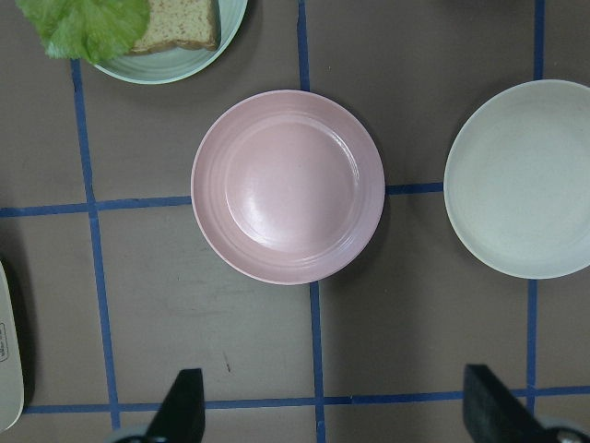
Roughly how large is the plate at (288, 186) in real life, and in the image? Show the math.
True size ≈ 20.2 cm
Opposite edges: (287, 90), (287, 283)
Apparent size = 283 - 90 = 193 px
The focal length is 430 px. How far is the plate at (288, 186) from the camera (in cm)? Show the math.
Depth = focal length × true size / apparent size = 430 × 20.2 / 193 = 45.0 cm
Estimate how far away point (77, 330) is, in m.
0.497
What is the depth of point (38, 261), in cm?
48.8
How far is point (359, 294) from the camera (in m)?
0.483
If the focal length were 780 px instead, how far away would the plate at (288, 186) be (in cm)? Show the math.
Depth = focal length × true size / apparent size = 780 × 20.2 / 193 = 81.6 cm
